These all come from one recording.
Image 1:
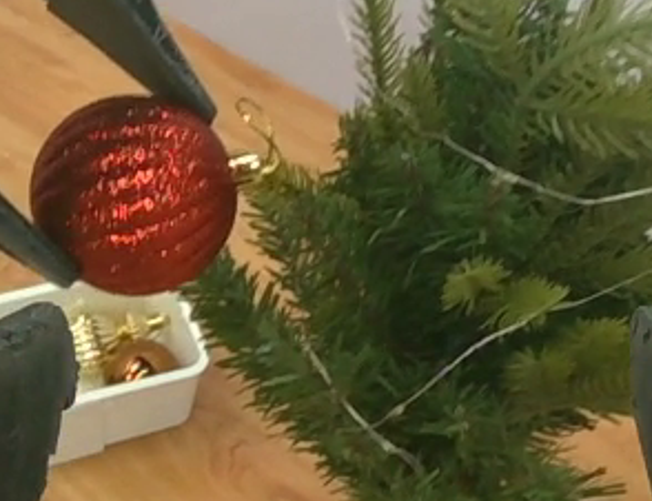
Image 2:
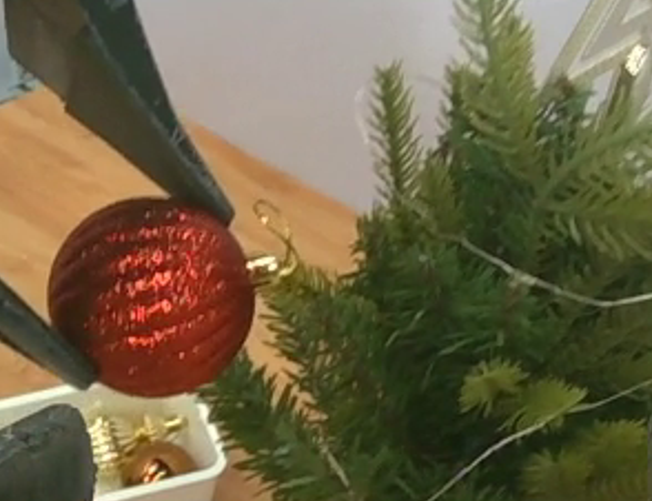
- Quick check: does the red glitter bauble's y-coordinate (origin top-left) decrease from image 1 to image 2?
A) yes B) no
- B
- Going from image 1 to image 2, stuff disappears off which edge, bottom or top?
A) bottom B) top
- A
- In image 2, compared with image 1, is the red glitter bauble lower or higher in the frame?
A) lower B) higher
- A
